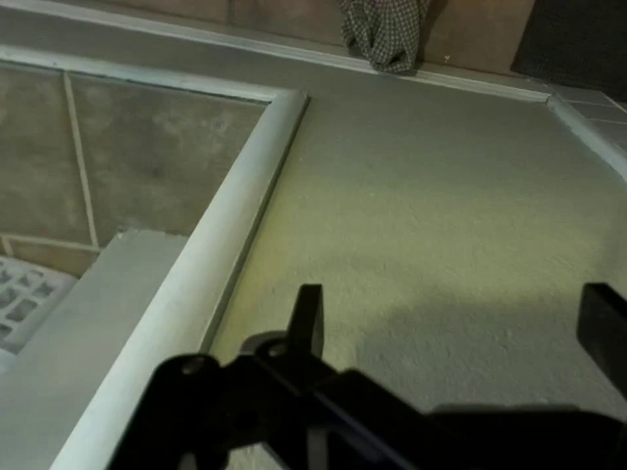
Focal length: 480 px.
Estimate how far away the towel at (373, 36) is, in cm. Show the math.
Physical size ≈ 15.3 cm
Endpoints: (342, 36), (420, 36)
Size in the image = 420 − 342 = 78 px
Distance = focal length × physical size / size in the image = 480 × 15.3 / 78 = 94.2 cm
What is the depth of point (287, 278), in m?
0.37
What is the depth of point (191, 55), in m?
0.79
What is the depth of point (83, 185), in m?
0.77
